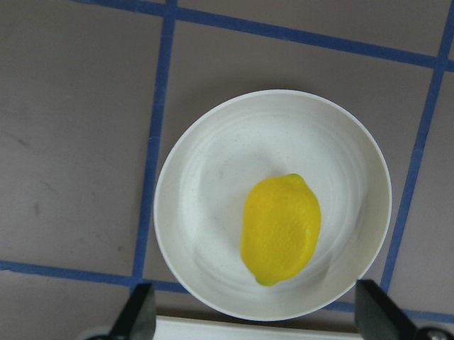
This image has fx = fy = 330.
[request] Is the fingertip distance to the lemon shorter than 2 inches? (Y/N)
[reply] N
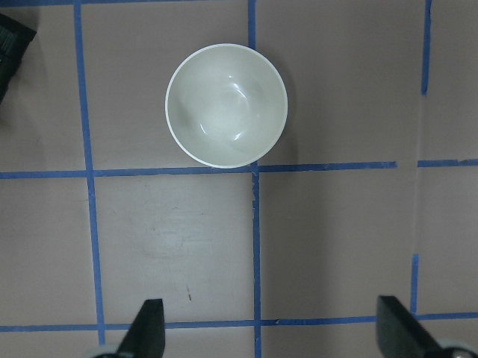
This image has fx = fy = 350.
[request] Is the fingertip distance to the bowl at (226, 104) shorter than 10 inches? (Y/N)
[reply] N
